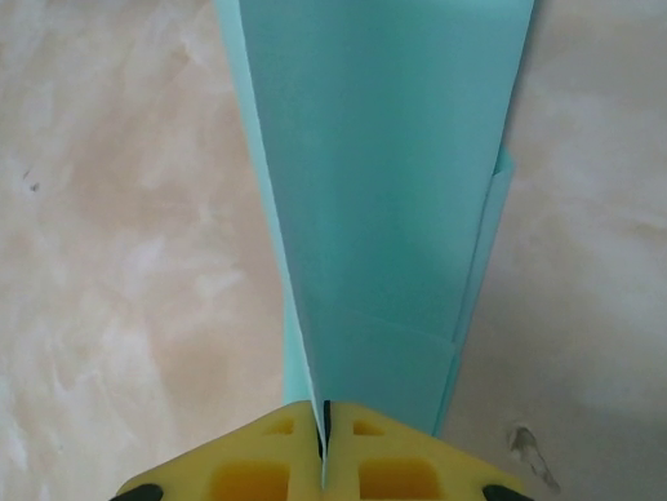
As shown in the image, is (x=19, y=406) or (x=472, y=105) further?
(x=19, y=406)

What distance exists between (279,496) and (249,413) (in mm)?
49

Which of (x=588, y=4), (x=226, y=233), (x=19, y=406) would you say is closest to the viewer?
(x=588, y=4)

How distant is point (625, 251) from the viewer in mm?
92

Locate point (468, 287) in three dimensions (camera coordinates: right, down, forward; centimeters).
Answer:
(2.7, 0.7, 10.3)

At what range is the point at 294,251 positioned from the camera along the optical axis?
119 millimetres

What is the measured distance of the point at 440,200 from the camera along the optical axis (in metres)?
0.11

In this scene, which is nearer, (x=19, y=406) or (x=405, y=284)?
(x=405, y=284)

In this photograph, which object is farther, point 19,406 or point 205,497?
point 19,406

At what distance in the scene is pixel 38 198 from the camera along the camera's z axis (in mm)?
180

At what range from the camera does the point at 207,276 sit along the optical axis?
0.13 meters

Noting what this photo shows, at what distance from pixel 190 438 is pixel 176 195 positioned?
67mm

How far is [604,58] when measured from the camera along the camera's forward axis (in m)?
0.10

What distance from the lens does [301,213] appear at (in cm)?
12.2

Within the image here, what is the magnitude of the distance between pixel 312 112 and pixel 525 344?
7.4 centimetres

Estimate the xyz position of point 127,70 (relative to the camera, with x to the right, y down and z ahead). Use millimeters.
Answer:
(-73, -64, 175)

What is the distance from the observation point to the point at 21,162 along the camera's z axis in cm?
19.2

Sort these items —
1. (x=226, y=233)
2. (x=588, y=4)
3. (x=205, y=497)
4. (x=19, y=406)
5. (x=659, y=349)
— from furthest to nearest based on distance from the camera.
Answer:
(x=19, y=406), (x=226, y=233), (x=588, y=4), (x=659, y=349), (x=205, y=497)

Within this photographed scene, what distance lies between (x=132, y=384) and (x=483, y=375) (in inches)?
3.65

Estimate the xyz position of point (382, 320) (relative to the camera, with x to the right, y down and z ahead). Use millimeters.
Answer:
(10, 15, 109)

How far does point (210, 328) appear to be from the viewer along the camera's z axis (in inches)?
5.10

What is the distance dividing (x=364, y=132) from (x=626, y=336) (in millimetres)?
69
